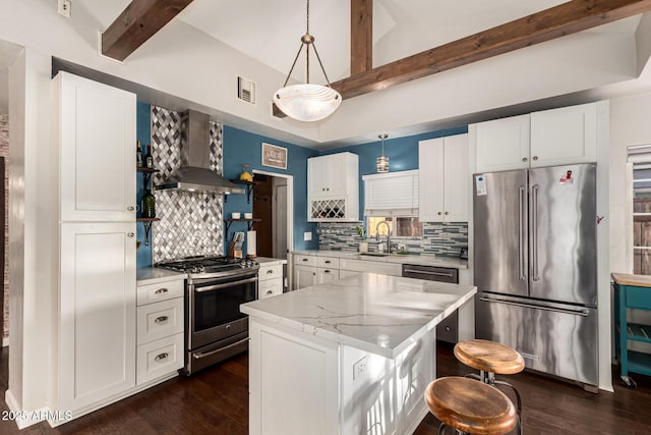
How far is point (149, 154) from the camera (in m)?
3.061
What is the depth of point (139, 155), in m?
3.018
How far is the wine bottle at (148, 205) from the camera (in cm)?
308.8
